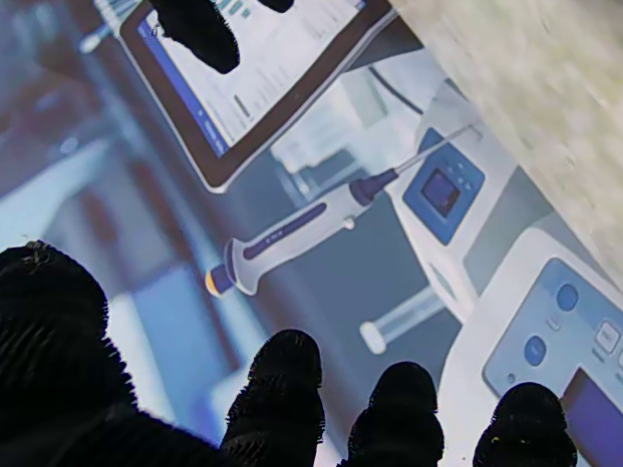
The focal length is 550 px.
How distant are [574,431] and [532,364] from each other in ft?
0.27

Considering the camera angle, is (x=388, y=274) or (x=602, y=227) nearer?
(x=602, y=227)

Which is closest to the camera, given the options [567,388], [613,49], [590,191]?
[613,49]

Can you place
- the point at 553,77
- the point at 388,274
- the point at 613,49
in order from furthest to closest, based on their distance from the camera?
the point at 388,274 → the point at 553,77 → the point at 613,49

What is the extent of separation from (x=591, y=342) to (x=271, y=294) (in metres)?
0.40

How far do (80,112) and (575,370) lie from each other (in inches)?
32.29

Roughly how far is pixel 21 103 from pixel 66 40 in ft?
0.42

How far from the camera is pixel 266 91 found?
830 millimetres

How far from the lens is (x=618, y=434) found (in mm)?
565

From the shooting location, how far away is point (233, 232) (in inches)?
30.81

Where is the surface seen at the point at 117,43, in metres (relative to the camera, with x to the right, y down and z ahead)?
(-0.314, -0.313, 0.941)

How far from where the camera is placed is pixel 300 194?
768 mm

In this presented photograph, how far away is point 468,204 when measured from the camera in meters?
0.70

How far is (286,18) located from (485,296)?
0.52m

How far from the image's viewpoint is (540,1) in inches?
12.94

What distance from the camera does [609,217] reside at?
1.509ft

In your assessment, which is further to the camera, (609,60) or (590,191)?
(590,191)

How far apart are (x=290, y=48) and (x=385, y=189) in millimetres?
277

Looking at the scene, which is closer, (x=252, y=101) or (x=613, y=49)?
(x=613, y=49)

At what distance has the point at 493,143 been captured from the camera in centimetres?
70.9

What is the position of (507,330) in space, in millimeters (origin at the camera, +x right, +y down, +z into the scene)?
(236, 116, 635)

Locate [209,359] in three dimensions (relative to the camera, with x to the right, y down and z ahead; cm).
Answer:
(-13.0, 16.4, 73.7)

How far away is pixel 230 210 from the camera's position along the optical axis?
31.23 inches
